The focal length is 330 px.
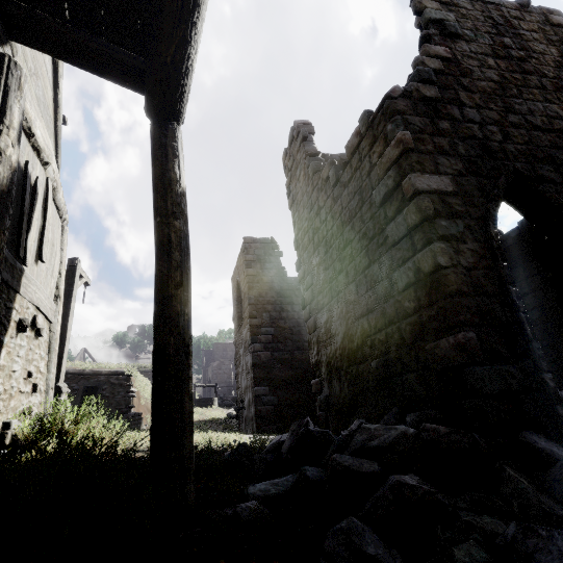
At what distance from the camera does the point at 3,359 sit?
4637 mm

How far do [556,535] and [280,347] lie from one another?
594 inches

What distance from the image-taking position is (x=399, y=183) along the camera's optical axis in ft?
18.3

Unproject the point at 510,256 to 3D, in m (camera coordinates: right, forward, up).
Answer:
(6.15, 9.25, 0.67)

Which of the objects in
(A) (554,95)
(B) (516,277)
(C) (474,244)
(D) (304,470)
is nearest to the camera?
(D) (304,470)

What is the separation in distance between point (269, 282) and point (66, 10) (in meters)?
14.9

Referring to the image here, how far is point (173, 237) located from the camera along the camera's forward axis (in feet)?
12.7

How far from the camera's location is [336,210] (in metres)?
8.05

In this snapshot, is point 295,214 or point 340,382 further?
point 295,214

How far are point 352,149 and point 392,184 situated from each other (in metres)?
1.94

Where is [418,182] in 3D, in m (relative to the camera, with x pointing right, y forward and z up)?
(2.10, 5.19, 1.51)

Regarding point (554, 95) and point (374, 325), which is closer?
point (374, 325)

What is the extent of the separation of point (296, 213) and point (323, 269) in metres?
3.13

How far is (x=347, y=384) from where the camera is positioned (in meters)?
7.52

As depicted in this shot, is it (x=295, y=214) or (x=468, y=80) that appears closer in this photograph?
(x=468, y=80)

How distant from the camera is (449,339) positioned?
14.7 feet

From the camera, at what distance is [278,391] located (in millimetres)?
16162

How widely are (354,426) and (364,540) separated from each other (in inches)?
108

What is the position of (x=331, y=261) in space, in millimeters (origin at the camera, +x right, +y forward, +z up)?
(1237, 8365, 490)

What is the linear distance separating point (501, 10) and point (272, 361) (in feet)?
48.2

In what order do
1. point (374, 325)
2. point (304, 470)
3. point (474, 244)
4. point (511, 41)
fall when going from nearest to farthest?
point (304, 470) → point (474, 244) → point (374, 325) → point (511, 41)

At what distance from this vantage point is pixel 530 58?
7.57 m

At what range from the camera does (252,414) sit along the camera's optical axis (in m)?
16.1
